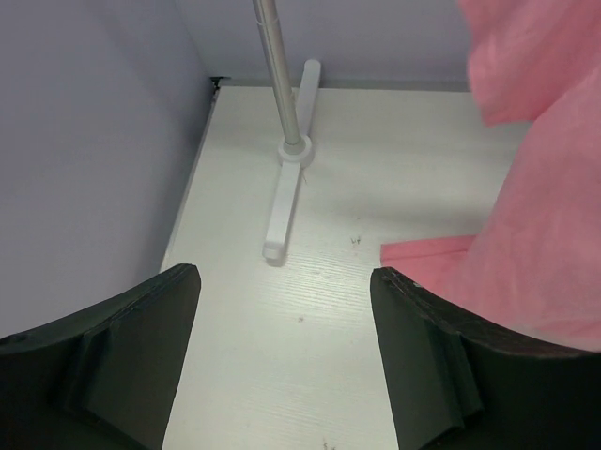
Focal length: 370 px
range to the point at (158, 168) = 0.582 metres
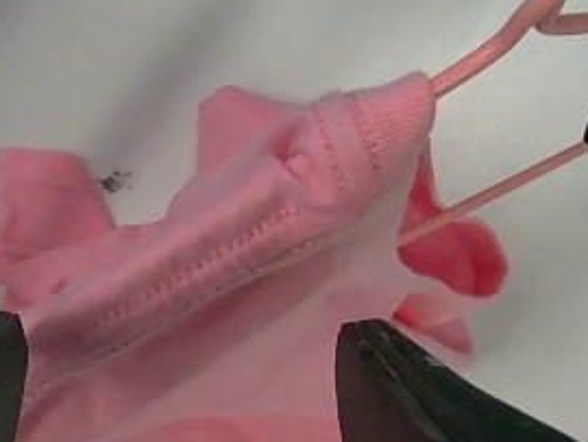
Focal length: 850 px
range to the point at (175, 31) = 0.525 metres
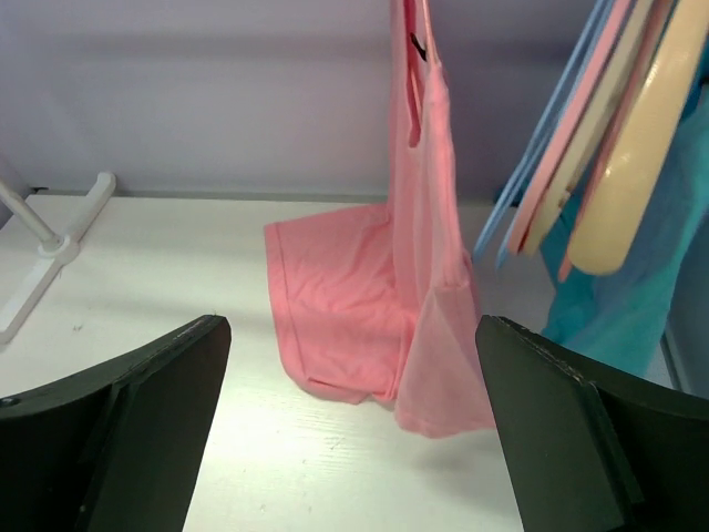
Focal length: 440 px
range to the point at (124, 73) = 0.676 metres
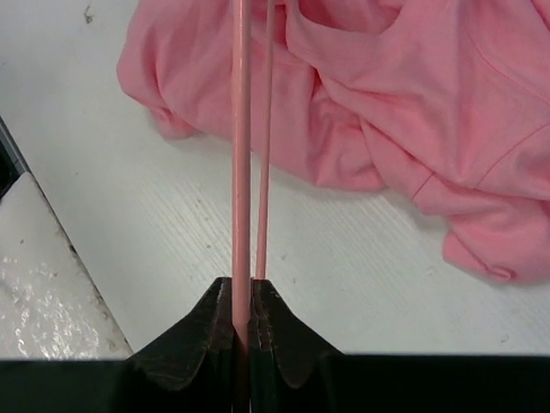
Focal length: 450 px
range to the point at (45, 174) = 0.403 metres
